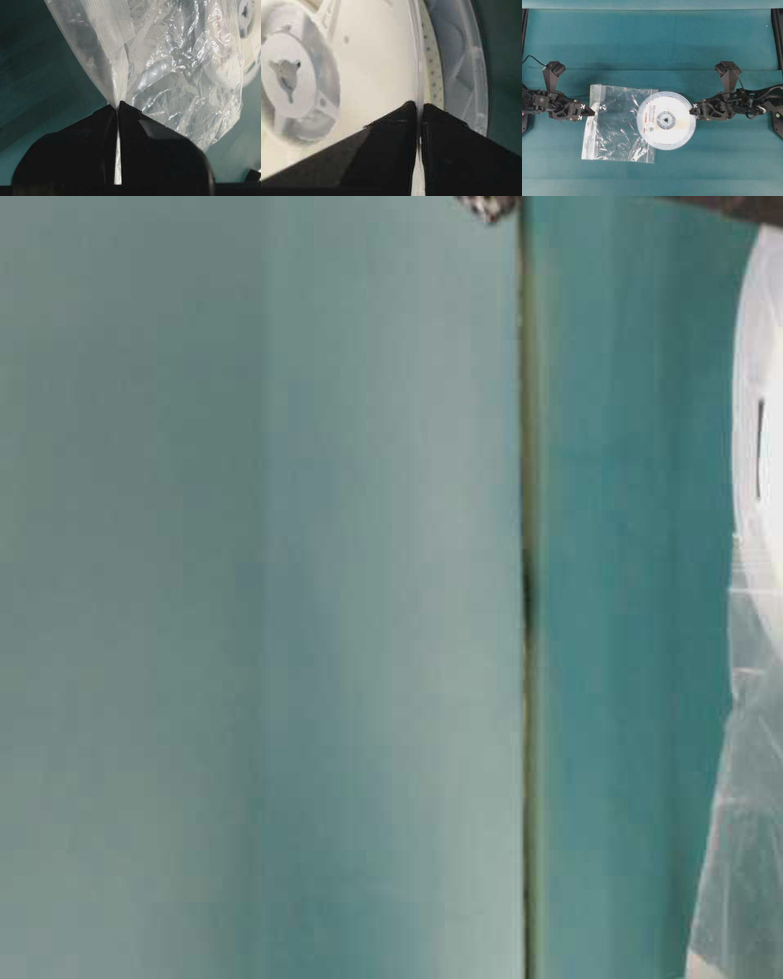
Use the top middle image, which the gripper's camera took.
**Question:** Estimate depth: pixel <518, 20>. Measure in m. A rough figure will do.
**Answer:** Close to 0.15 m.

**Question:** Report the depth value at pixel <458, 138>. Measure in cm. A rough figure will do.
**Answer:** That's 12 cm.

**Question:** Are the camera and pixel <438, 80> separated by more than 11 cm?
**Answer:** Yes

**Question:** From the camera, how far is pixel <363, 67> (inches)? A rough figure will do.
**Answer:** Roughly 8 in.

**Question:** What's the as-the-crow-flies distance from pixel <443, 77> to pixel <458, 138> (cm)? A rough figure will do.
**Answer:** Estimated: 6 cm.

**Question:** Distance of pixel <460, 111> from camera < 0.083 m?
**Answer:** No

